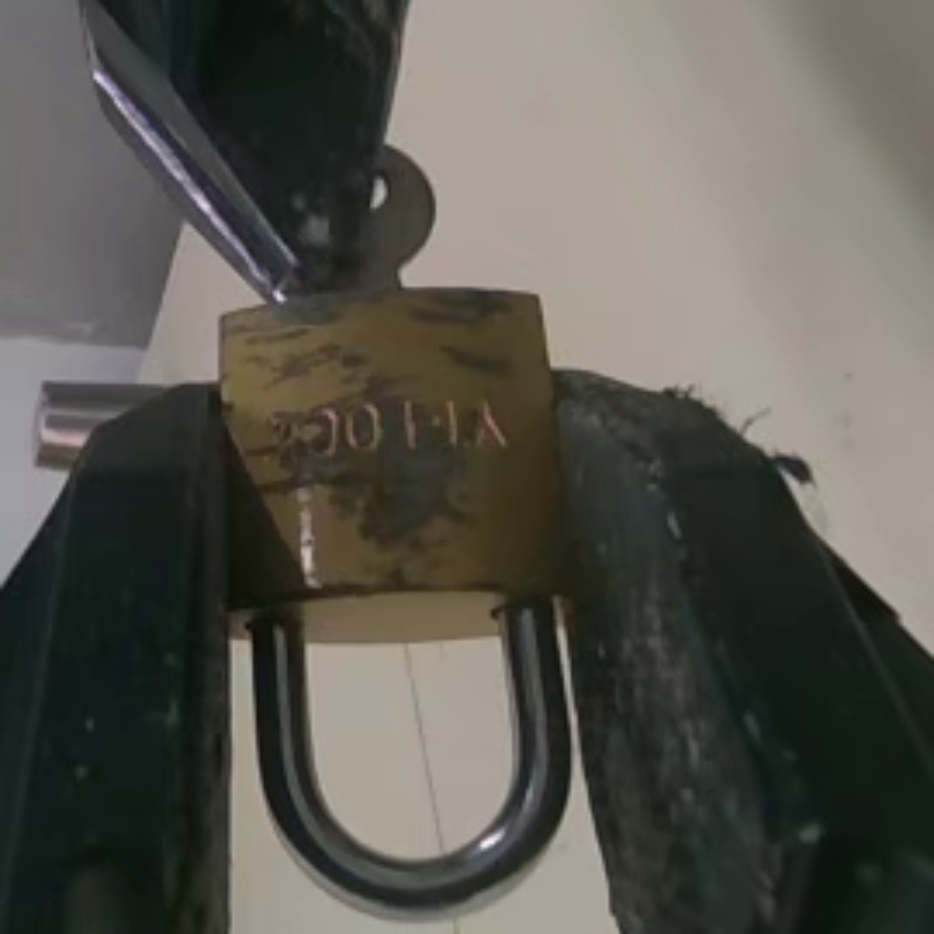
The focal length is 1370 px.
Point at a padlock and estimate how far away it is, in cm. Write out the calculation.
Pixel: (392, 420)
Endpoints: (389, 292), (410, 914)
Size in the image = sqrt((410 - 389)**2 + (914 - 292)**2) = 622 px
Actual size ~ 4.2 cm
Depth = focal length * actual size / size in the image = 1370 * 4.2 / 622 = 9.3 cm
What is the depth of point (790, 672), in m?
0.065
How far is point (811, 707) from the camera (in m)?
0.063
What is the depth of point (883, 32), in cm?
20.9
